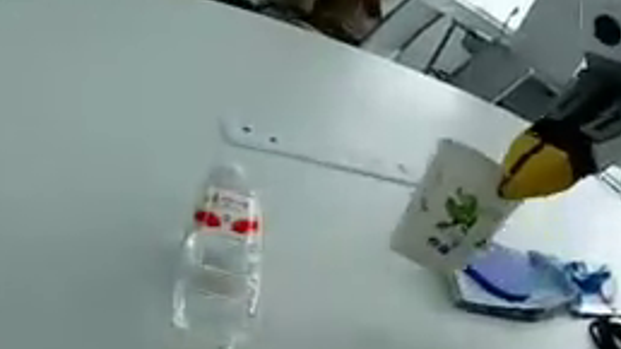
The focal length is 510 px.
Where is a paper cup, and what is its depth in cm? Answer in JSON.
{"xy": [453, 213], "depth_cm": 32.5}
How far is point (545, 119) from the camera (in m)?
0.331
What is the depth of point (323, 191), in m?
0.554
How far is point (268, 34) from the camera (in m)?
0.956
